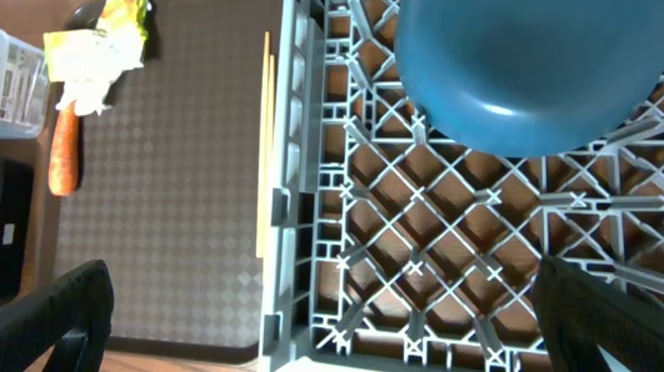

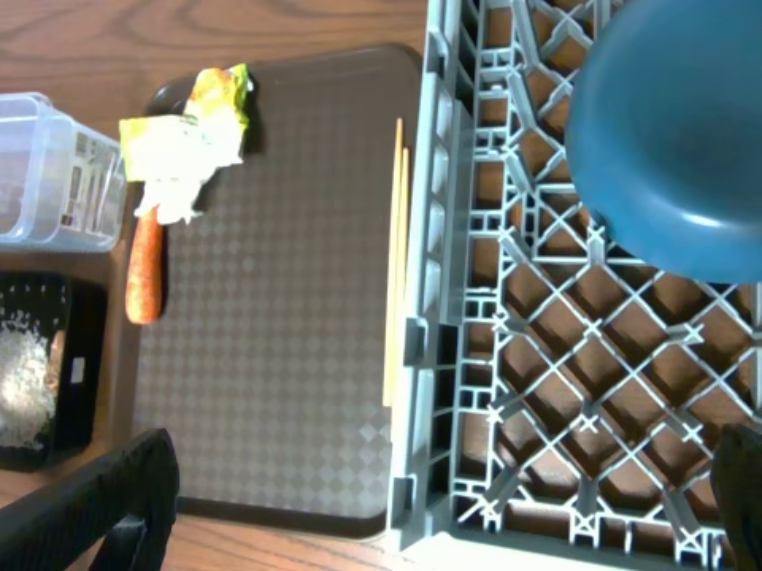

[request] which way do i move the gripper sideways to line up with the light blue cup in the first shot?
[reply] Right
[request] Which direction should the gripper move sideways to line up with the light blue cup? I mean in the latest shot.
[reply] Right
